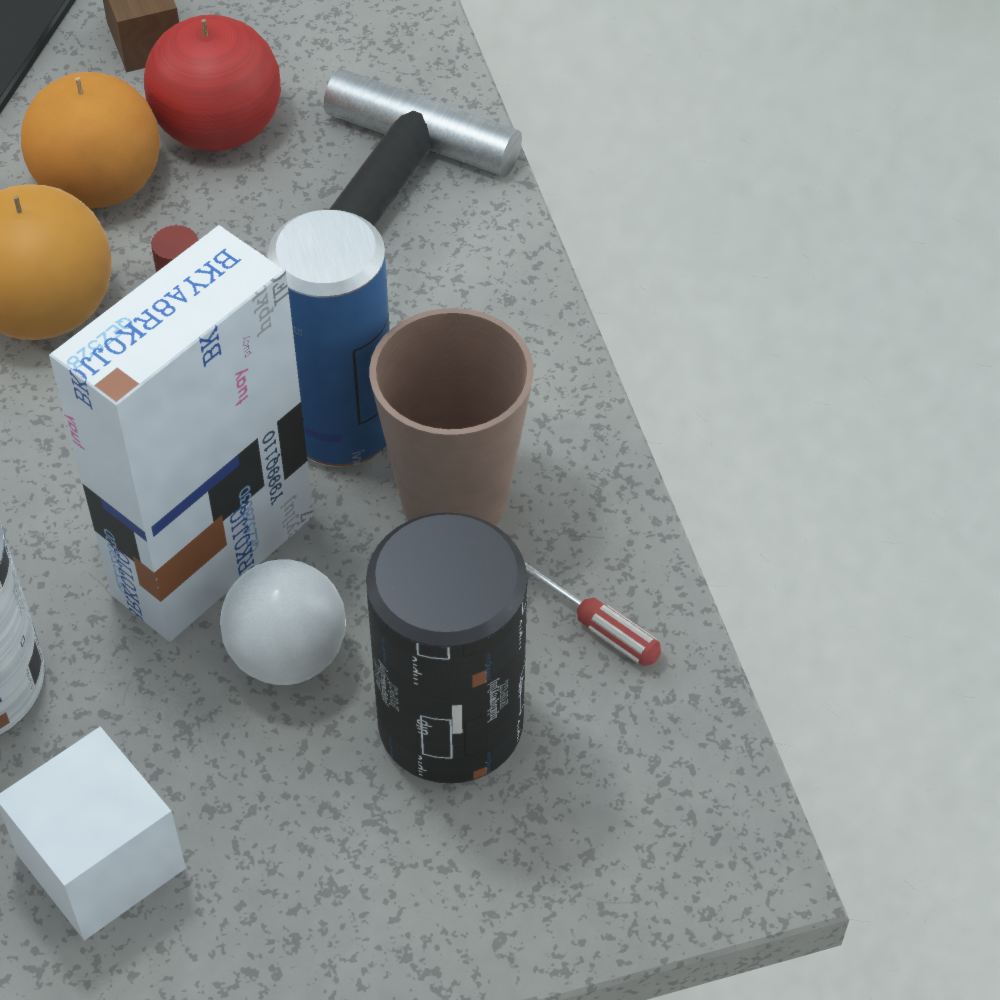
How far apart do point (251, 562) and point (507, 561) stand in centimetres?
18.4

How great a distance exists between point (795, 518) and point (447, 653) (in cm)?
114.4

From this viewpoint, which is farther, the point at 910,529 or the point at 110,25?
the point at 910,529

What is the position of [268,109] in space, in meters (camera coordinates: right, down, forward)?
(-0.126, -0.212, 1.150)

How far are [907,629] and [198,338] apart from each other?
1.144m

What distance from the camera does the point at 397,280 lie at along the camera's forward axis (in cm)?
112.1

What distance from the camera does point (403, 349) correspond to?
3.217 feet

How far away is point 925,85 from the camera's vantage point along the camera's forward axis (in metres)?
2.299

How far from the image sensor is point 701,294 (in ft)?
6.950

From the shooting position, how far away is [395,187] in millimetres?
1138

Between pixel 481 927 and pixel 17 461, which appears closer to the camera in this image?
pixel 481 927

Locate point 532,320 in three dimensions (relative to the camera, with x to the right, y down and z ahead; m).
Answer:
(0.017, -0.094, 1.105)

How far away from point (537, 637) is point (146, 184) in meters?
0.362

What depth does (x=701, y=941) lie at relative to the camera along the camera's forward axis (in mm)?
899

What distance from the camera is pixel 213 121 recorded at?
3.719ft

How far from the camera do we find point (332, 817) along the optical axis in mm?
933
